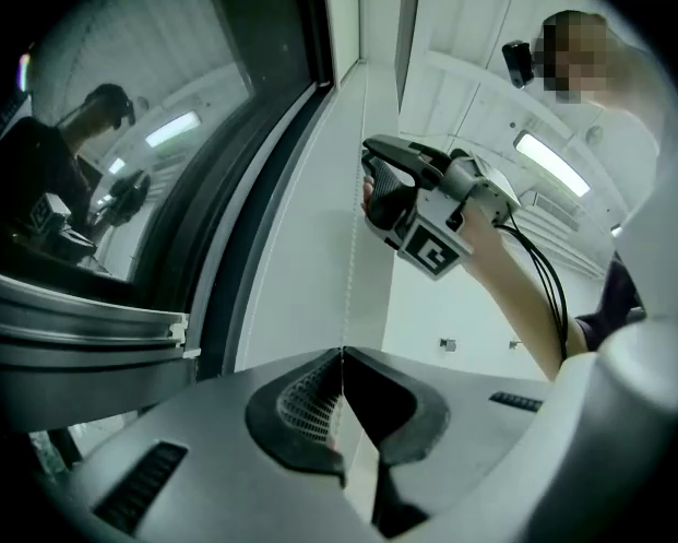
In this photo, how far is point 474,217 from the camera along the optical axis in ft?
0.445

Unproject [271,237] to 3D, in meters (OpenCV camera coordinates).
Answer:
(-0.131, -0.065, 0.302)

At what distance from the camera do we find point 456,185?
127 millimetres

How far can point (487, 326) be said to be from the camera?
1.694m

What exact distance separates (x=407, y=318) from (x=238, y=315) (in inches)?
74.39

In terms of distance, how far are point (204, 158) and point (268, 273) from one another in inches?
9.48

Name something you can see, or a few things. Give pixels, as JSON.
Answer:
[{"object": "chain", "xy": [351, 262]}]

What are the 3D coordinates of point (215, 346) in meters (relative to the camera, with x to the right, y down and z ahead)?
(-0.197, 0.121, 0.216)

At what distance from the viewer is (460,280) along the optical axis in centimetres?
191.6

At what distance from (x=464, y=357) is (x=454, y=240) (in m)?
2.339

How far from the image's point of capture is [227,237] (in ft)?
0.776

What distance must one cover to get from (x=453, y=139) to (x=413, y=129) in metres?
0.464

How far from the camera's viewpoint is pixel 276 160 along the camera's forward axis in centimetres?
30.0

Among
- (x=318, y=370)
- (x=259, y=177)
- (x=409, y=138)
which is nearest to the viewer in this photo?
(x=318, y=370)

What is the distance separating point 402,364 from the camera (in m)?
0.078

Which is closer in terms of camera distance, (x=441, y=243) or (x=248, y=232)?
(x=441, y=243)

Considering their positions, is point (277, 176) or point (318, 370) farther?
point (277, 176)

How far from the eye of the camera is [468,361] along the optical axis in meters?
1.578
